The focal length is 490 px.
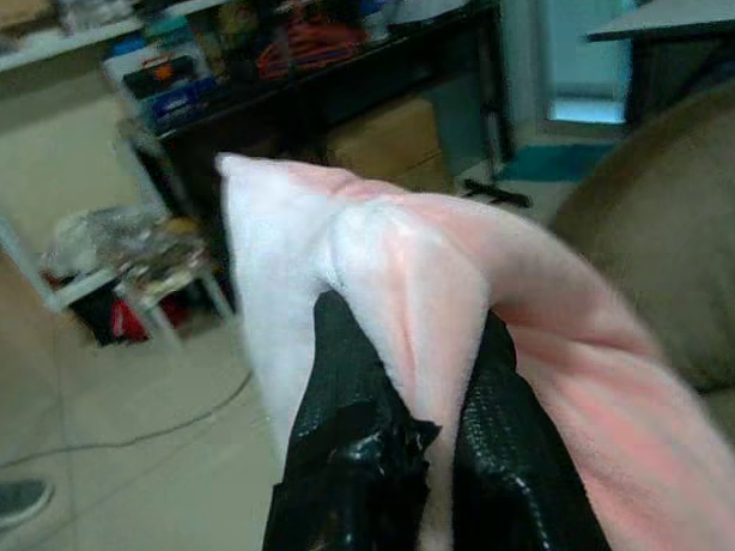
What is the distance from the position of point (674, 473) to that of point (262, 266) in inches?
4.14

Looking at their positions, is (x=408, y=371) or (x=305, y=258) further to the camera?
(x=305, y=258)

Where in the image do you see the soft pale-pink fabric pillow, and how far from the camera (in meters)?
[461, 296], 0.066 meters

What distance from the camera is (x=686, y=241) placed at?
54.9 centimetres

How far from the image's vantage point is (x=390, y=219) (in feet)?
0.236

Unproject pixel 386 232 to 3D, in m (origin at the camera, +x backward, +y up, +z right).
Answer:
(-0.071, 0.006, 0.003)

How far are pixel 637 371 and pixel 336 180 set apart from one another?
3.80 inches

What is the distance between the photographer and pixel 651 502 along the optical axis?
88 mm

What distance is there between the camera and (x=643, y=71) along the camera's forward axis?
0.887m

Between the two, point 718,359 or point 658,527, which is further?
point 718,359

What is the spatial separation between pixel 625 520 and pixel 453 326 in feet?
0.180

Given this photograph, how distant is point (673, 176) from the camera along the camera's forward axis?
553mm

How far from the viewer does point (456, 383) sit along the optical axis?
2.39 inches

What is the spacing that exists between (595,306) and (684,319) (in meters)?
0.555

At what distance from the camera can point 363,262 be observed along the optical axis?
71mm

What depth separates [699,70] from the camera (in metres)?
0.889

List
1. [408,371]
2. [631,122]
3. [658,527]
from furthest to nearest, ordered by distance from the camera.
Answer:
1. [631,122]
2. [658,527]
3. [408,371]

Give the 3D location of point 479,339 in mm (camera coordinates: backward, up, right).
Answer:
(-66, -9, 15)
